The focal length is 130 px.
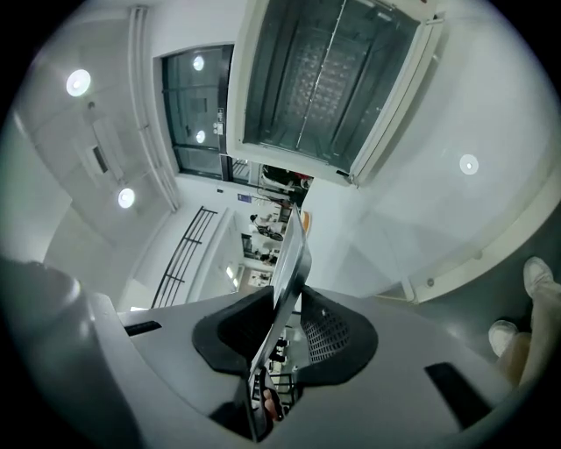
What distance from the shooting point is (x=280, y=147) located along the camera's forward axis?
0.222 meters

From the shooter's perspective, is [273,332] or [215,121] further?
[215,121]

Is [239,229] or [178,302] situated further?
[239,229]

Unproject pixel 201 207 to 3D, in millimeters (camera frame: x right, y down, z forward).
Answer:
(-3125, -630, 4288)

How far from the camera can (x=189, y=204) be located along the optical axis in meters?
4.240

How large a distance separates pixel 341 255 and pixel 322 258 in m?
0.092

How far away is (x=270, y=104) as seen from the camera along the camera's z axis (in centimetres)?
18.9

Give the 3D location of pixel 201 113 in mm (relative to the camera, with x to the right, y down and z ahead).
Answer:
(-2034, -2615, 2248)

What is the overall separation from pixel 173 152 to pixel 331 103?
493.1 cm

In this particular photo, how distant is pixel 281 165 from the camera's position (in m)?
0.223

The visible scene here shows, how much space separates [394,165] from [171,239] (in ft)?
16.385

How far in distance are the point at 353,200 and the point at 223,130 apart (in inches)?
139.78

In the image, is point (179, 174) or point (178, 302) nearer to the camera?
point (178, 302)

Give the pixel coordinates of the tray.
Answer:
(293,254)

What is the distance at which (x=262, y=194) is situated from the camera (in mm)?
3708

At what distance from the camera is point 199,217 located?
402.8 centimetres

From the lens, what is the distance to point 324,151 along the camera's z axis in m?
0.238

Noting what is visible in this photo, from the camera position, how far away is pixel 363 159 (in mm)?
194
